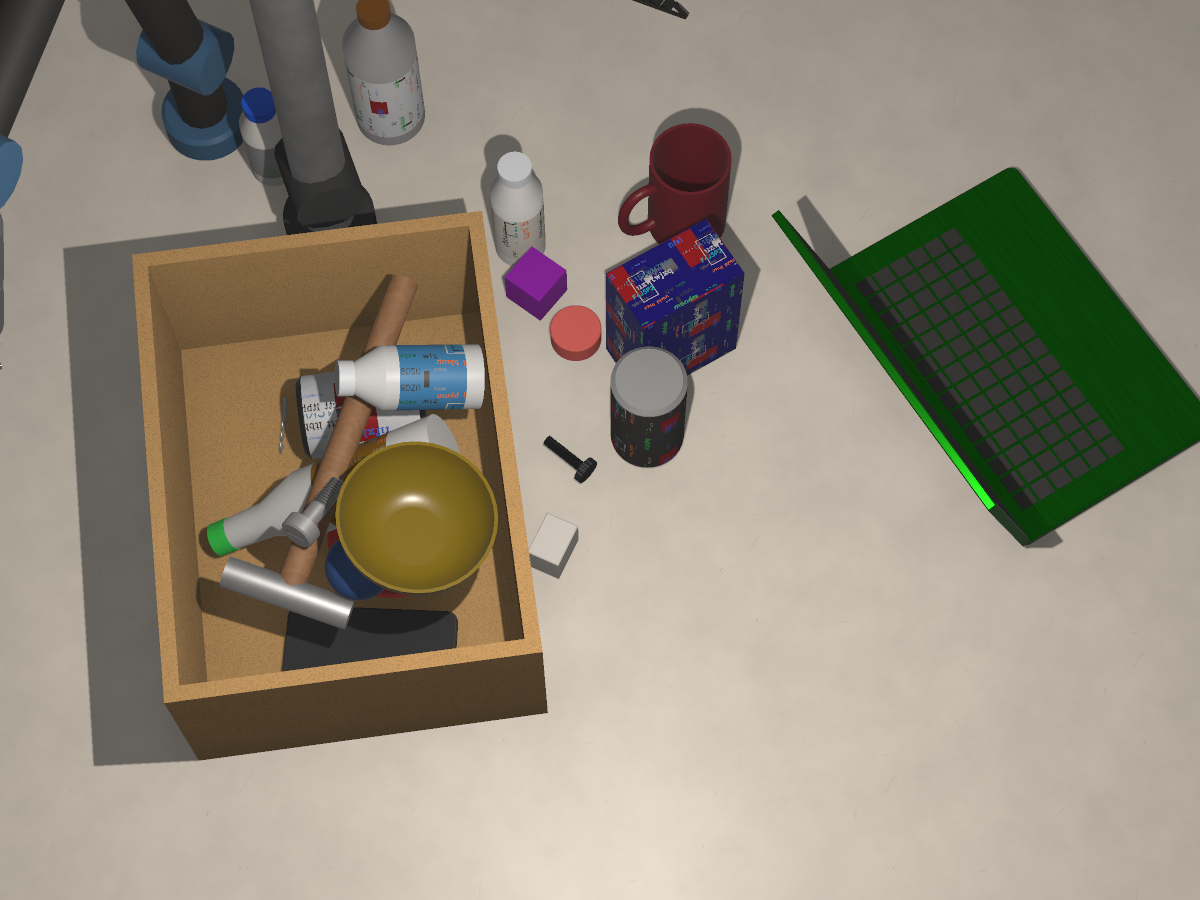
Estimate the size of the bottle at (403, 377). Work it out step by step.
Physical span ≈ 12.4 cm
Opposite edges: (335, 378), (484, 376)
Apparent span = √((484 - 335)² + (378 - 376)²) = 149 px
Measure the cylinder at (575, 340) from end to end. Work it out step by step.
Physical span ≈ 5.1 cm
Opposite edges: (575, 305), (575, 360)
Apparent span = 360 - 305 = 55 px
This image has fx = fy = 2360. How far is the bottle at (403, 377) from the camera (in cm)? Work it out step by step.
Distance from the camera = focal length × physical span / apparent span = 2360 × 12.4 / 149 = 196.4 cm
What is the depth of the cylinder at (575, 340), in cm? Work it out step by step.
Distance from the camera = focal length × physical span / apparent span = 2360 × 5.1 / 55 = 218.8 cm
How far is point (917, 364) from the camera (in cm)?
213.9
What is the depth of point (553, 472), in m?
2.113
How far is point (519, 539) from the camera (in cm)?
190.7
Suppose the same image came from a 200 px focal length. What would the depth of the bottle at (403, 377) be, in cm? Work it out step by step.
Distance from the camera = focal length × physical span / apparent span = 200 × 12.4 / 149 = 16.6 cm
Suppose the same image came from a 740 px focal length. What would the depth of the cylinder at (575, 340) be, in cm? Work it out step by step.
Distance from the camera = focal length × physical span / apparent span = 740 × 5.1 / 55 = 68.6 cm
